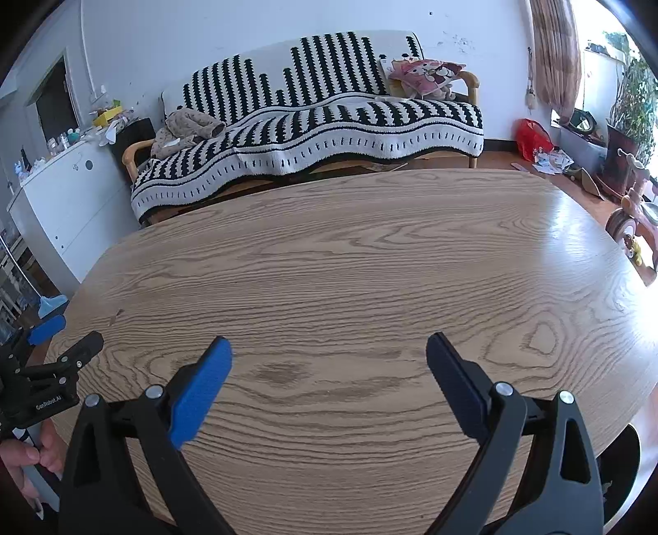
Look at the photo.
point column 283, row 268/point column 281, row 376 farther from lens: Point column 283, row 268.
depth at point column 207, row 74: 1.012 metres.
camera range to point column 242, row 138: 0.851 metres.
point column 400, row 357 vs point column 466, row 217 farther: Point column 466, row 217.
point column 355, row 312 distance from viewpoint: 0.245 metres.
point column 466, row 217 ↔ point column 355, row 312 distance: 0.224 metres.
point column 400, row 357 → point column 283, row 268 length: 0.177 metres.
